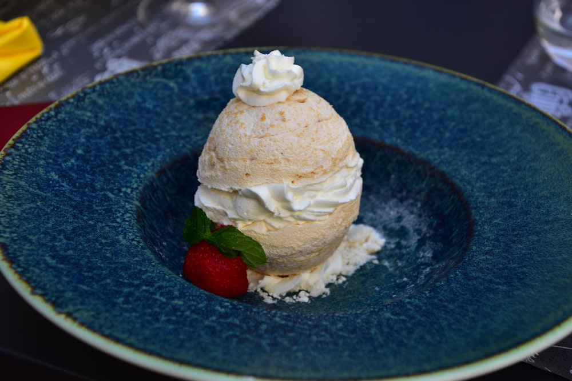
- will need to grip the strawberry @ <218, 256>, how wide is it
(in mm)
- 31 mm
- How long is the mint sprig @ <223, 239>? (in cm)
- 3.9 cm
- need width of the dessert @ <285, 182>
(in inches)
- 3.0 in
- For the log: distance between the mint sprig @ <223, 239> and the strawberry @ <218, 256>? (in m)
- 0.008 m
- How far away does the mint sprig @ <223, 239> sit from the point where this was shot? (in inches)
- 14.8 in
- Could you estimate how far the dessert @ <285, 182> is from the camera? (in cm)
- 38.0 cm
